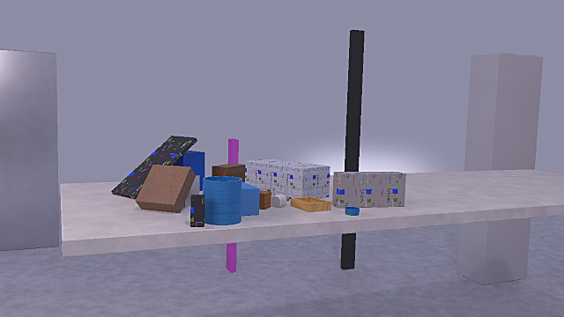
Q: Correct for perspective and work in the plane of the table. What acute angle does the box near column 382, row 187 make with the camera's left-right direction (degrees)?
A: 15°
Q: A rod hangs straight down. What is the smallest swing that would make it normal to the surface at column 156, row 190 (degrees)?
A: 46°
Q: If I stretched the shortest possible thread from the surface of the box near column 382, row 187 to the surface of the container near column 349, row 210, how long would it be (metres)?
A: 0.050 m
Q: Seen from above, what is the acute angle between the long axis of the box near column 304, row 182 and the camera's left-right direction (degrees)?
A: 44°
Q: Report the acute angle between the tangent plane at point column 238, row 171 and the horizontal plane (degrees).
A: 89°
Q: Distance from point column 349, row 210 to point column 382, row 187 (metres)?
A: 0.140 m
